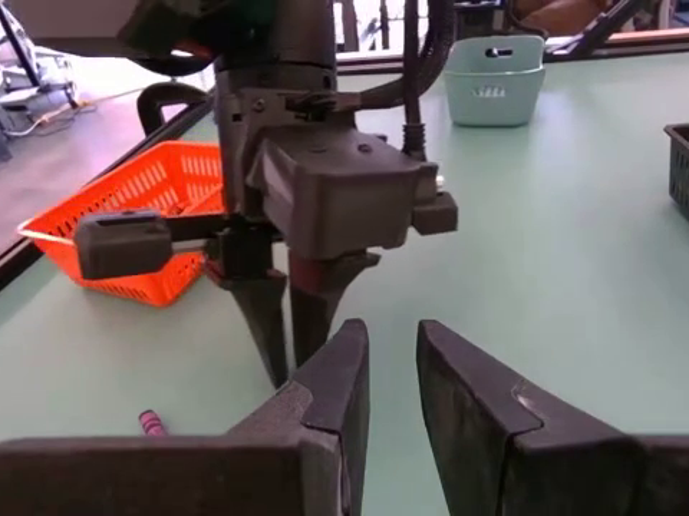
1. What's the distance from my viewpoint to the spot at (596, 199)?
about 38.9cm
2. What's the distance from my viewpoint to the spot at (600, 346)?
about 26.5cm
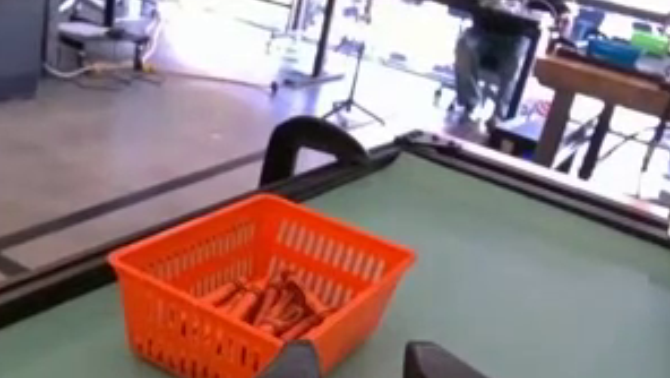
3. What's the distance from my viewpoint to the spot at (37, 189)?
about 229.0cm
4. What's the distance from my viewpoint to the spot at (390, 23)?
about 372.3cm
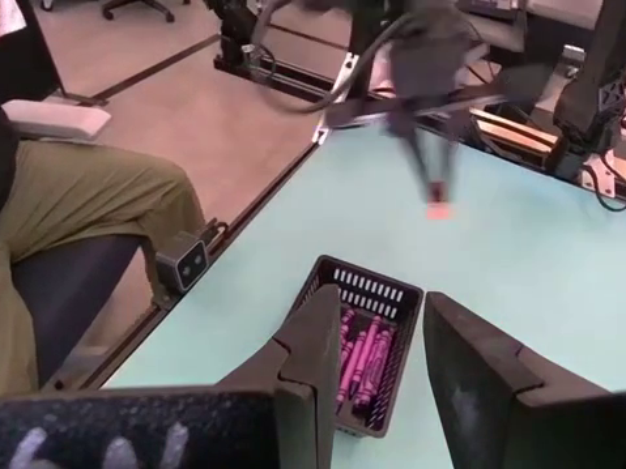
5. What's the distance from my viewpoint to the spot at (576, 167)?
about 63.0cm
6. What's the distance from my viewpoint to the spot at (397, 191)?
about 60.2cm
